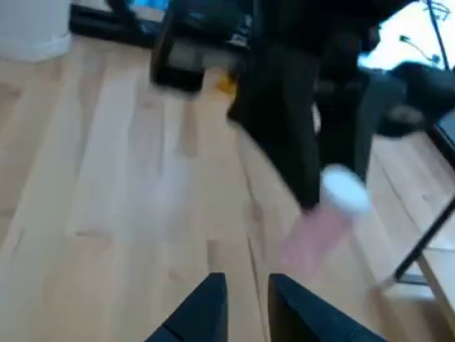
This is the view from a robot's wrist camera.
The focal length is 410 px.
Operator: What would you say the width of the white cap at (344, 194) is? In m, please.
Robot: 0.03 metres
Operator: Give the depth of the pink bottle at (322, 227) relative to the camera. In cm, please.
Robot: 20 centimetres
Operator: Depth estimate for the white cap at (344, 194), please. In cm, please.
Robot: 19 centimetres
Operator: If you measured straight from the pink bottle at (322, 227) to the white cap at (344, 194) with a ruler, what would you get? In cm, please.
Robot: 2 centimetres
